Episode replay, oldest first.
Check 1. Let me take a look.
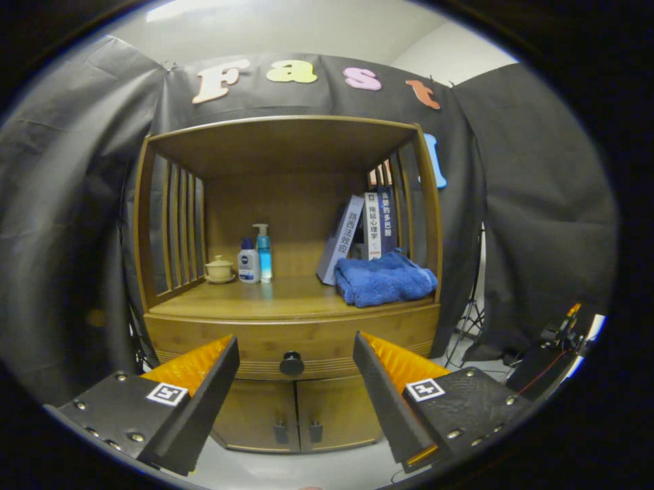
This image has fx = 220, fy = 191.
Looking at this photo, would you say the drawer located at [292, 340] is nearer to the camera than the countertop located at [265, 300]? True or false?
true
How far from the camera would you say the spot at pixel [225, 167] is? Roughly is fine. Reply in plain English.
The camera's distance to the spot at pixel [225, 167] comes out to 54 centimetres.
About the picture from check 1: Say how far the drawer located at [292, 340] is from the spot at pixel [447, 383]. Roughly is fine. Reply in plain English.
The real-world distance between the drawer located at [292, 340] and the spot at pixel [447, 383] is approximately 29 centimetres.
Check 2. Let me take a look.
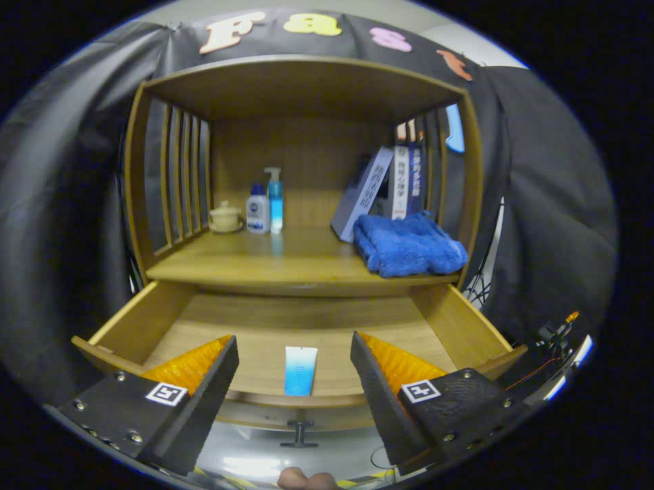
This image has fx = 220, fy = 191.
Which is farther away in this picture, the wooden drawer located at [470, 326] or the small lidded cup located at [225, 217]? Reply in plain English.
Looking at the wooden drawer located at [470, 326] and the small lidded cup located at [225, 217], the one further back is the small lidded cup.
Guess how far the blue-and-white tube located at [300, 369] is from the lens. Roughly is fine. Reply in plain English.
Looking through the camera, the blue-and-white tube located at [300, 369] is about 26 centimetres away.
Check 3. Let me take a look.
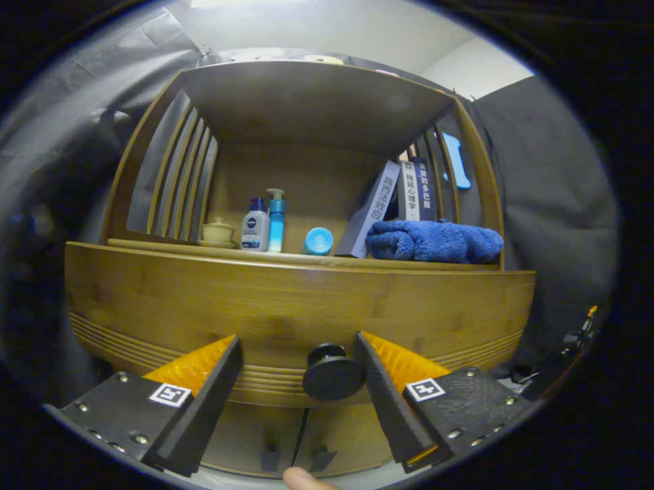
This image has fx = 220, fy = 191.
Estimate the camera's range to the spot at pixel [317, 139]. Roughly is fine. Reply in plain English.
The spot at pixel [317, 139] appears at a camera distance of 56 centimetres.
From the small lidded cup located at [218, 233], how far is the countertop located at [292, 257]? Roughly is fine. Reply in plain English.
The estimated distance from the countertop located at [292, 257] to the small lidded cup located at [218, 233] is 31 centimetres.
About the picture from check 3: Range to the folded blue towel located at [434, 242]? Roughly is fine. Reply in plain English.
The camera sees the folded blue towel located at [434, 242] at a depth of 23 centimetres.
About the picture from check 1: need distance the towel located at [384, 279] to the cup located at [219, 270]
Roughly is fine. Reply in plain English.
Measured point to point, the towel located at [384, 279] and the cup located at [219, 270] are 42 centimetres apart.
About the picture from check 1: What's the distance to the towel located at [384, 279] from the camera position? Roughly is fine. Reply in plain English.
The camera sees the towel located at [384, 279] at a depth of 36 centimetres.
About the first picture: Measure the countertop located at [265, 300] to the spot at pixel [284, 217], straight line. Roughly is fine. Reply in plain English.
The direct distance between the countertop located at [265, 300] and the spot at pixel [284, 217] works out to 34 centimetres.
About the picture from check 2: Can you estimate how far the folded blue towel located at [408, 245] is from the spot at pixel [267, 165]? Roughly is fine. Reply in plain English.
The direct distance between the spot at pixel [267, 165] and the folded blue towel located at [408, 245] works out to 45 centimetres.
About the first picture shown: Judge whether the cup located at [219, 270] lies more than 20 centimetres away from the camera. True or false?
true
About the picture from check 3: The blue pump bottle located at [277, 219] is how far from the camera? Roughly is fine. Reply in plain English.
The depth at the blue pump bottle located at [277, 219] is 49 centimetres.
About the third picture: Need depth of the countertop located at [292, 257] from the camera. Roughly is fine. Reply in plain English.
The depth of the countertop located at [292, 257] is 20 centimetres.
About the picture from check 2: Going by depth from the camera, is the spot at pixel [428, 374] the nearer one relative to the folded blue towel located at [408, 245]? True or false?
true
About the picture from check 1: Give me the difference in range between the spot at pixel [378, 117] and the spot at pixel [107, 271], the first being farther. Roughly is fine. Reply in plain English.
The difference in camera distance, the spot at pixel [378, 117] minus the spot at pixel [107, 271], is 33 centimetres.
